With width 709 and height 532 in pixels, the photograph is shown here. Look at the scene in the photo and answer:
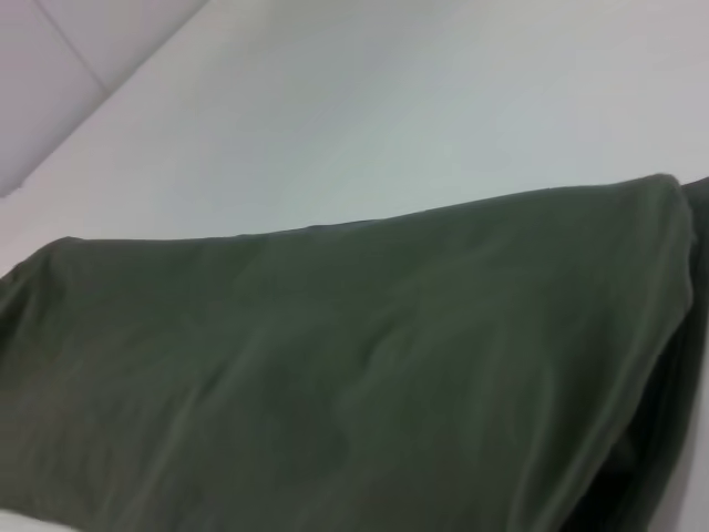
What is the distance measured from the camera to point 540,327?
0.31 m

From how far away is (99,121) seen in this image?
98.7 centimetres

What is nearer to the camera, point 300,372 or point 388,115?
point 300,372

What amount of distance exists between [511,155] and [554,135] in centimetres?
2.8

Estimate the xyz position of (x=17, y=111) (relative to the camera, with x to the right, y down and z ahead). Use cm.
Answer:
(-49.1, -22.5, 97.0)

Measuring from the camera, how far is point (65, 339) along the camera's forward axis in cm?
50.9

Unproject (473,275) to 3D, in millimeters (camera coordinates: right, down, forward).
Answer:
(61, 4, 360)

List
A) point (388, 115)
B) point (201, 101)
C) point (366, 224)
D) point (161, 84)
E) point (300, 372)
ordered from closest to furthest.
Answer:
point (300, 372) → point (366, 224) → point (388, 115) → point (201, 101) → point (161, 84)

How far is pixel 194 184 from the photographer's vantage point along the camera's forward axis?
638mm

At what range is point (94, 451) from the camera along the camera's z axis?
396 mm

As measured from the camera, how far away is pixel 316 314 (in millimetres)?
396

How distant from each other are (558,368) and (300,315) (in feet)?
0.54

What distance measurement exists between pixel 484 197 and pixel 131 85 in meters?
0.82

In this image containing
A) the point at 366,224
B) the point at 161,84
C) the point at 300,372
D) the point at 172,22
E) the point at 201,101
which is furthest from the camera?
the point at 172,22

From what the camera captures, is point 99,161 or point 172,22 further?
point 172,22

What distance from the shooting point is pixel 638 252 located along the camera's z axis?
31.9 cm

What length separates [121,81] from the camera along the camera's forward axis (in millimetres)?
1105

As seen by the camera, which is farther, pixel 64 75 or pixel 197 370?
pixel 64 75

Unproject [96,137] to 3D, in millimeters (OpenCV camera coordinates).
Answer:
(-359, -178, 923)

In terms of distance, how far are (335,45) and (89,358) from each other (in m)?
0.44

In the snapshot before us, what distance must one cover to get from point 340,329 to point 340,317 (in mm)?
12

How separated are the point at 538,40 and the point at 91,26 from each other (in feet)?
2.65

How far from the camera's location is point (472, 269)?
36.4 cm
